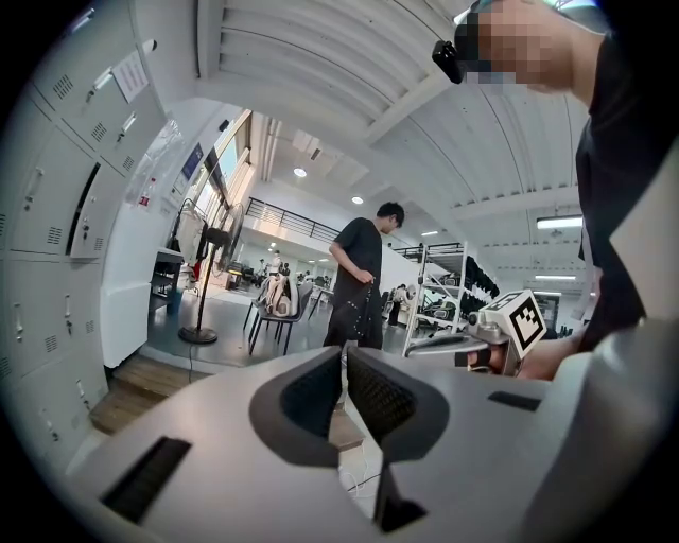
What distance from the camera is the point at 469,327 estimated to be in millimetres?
209

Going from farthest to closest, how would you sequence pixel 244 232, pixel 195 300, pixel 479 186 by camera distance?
1. pixel 244 232
2. pixel 195 300
3. pixel 479 186

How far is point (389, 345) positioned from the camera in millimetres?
2732

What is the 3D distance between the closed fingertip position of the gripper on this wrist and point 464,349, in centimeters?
16.6

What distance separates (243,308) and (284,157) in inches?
208.45

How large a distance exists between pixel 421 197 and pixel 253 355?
2895 mm

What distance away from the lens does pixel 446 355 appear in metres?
0.170

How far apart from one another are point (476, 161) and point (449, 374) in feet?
7.885

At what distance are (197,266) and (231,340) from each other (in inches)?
76.91

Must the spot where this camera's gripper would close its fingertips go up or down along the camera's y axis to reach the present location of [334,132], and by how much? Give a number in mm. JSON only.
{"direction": "up", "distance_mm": 1491}

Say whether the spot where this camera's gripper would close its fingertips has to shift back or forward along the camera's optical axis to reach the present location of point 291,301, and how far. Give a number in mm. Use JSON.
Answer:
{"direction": "forward", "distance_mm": 1465}

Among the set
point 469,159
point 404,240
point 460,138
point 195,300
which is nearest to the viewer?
point 460,138

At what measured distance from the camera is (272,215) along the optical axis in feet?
20.207

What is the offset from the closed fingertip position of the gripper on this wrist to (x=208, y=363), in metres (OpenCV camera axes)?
(-1.107, 0.728, 0.838)

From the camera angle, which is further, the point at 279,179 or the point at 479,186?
the point at 279,179

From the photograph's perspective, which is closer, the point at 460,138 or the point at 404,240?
the point at 460,138

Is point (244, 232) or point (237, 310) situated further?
point (244, 232)

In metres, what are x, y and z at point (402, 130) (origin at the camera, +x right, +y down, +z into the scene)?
(0.631, -1.473, 1.360)

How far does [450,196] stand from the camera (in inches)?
84.87

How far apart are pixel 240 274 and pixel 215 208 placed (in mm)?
2154

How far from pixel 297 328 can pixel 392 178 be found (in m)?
2.684

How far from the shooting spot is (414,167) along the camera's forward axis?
1.813 m

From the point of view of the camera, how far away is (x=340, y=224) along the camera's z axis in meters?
7.184

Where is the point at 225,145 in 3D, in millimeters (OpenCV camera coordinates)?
(-2552, -2618, 2469)

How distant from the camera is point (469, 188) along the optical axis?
1.821 meters

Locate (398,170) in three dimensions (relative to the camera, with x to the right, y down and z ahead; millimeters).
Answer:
(698, -1251, 1819)

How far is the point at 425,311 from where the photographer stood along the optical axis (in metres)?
2.036
